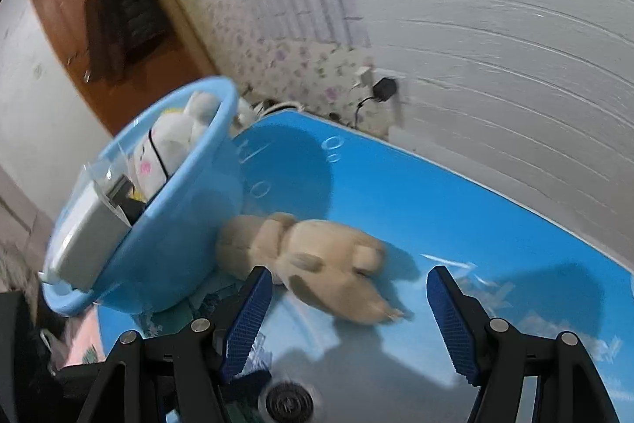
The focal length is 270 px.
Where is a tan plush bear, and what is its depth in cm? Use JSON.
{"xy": [324, 260], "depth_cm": 14.1}
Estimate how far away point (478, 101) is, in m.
0.527
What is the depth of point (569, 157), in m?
0.418
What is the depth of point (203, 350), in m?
0.064
